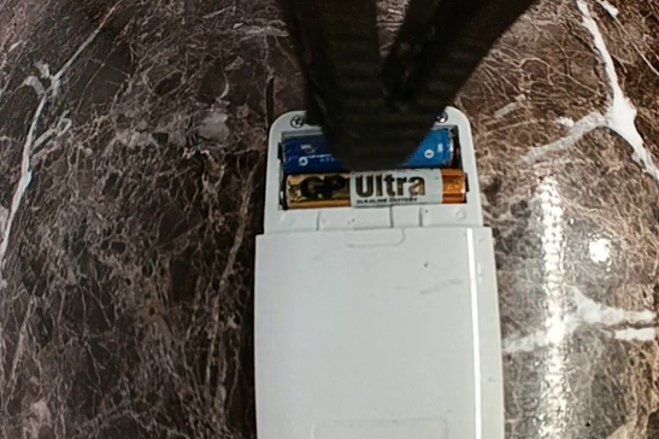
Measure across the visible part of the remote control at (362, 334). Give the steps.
Physical span ≈ 5.4 cm
Edges: (254, 334), (500, 334)
Span in pixels = 500 - 254 = 246 px
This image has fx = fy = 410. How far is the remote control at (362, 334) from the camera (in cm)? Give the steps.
Distance = focal length × physical span / span in pixels = 410 × 5.4 / 246 = 9.0 cm
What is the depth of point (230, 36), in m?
0.122
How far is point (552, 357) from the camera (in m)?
0.101
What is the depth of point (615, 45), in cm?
12.1
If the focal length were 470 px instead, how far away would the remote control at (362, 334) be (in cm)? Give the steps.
Distance = focal length × physical span / span in pixels = 470 × 5.4 / 246 = 10.3 cm
